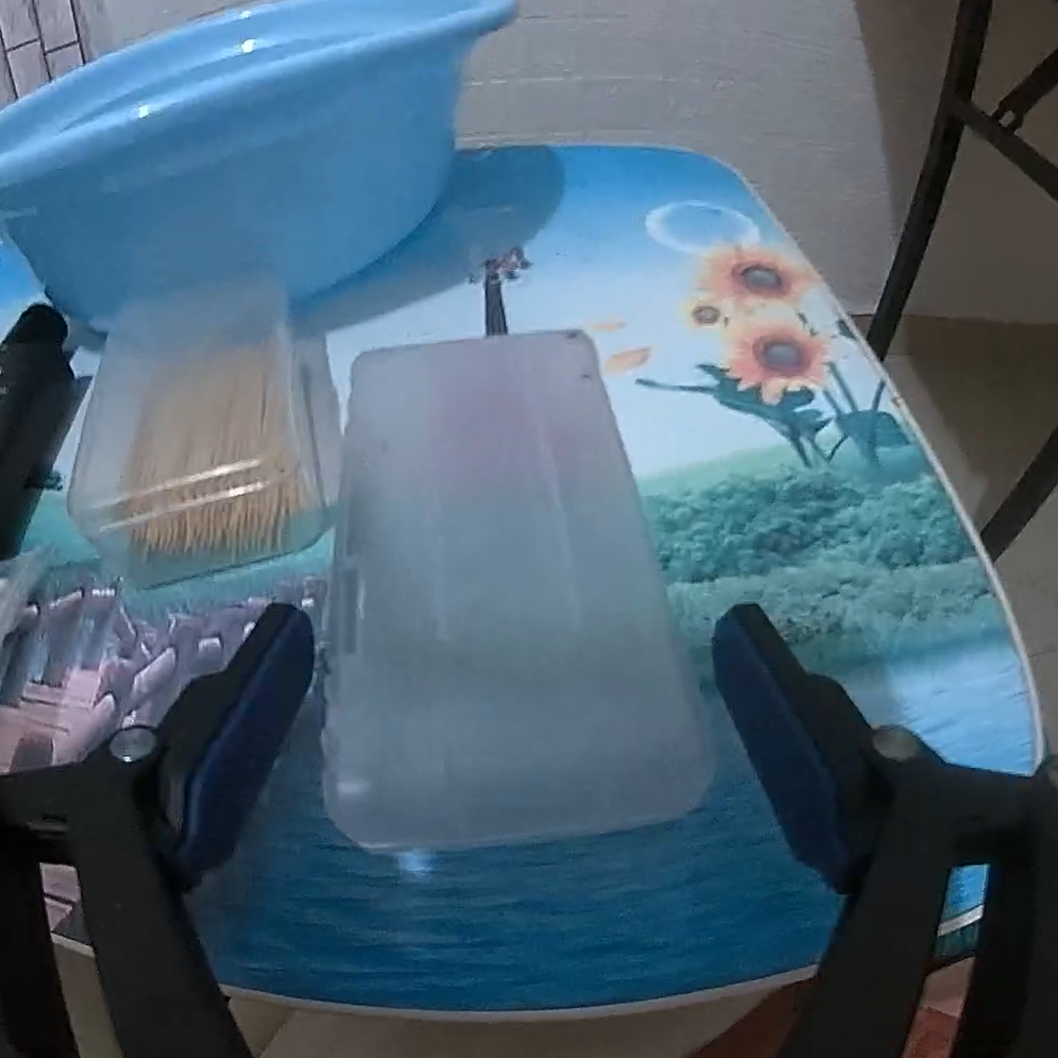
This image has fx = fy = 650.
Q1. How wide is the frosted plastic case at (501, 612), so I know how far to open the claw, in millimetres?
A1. About 63 mm.

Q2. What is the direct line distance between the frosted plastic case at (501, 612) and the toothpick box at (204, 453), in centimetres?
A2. ~7.8 cm

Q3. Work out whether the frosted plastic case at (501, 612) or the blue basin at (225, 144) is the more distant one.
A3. The farther one is the blue basin.

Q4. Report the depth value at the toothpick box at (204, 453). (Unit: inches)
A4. About 5.4 in.

